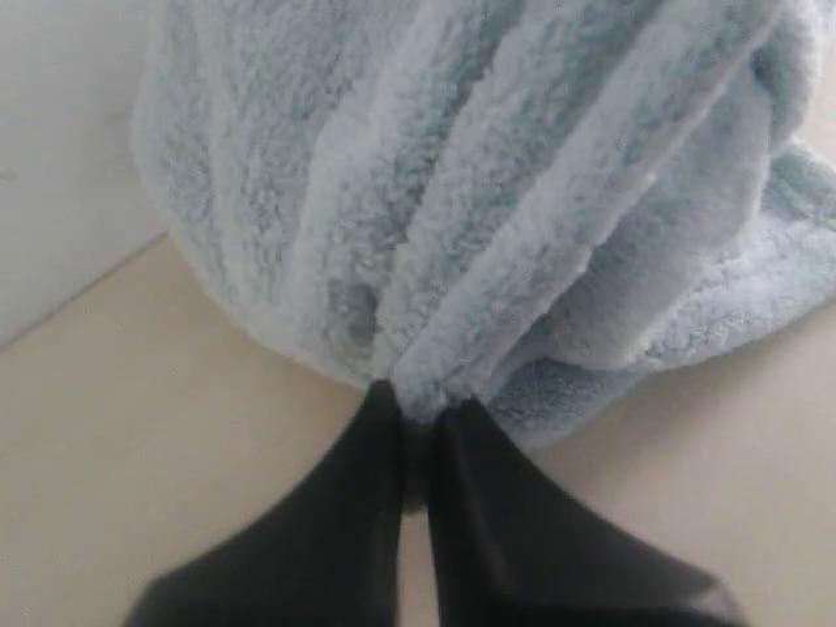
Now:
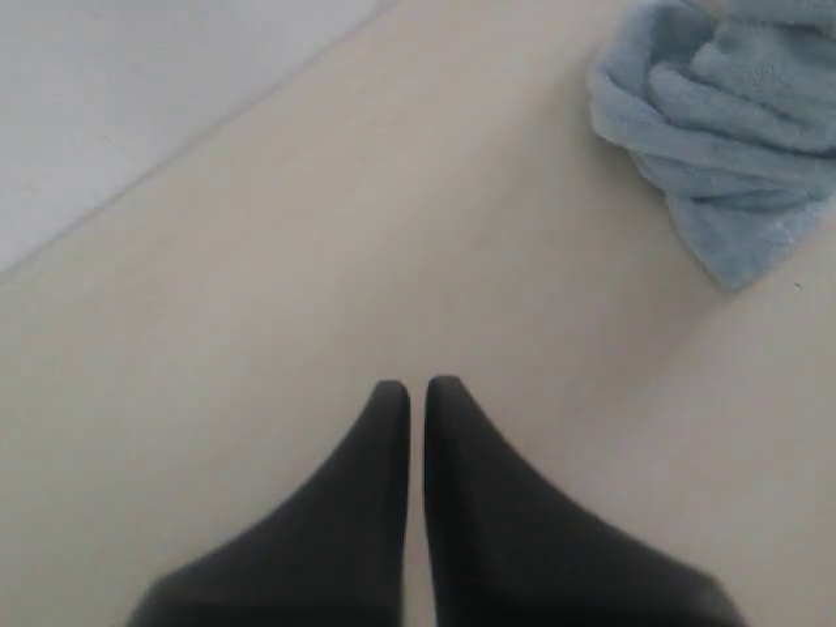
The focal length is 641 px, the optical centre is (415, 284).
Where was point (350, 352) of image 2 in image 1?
out of view
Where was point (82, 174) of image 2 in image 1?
out of view
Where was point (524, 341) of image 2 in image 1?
out of view
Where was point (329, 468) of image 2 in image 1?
on the gripper
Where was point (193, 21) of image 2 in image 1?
out of view
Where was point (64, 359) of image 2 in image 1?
out of view
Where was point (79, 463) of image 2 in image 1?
out of view
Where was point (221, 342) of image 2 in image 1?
out of view
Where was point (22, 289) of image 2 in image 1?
out of view
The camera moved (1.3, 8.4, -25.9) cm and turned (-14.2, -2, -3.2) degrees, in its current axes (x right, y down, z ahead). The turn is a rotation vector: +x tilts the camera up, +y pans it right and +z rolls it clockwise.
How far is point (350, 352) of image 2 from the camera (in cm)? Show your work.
In image 1: out of view, so can't triangulate
Depth ≈ 37.4 cm
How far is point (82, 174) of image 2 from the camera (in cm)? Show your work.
In image 1: out of view, so can't triangulate
Depth ≈ 40.1 cm
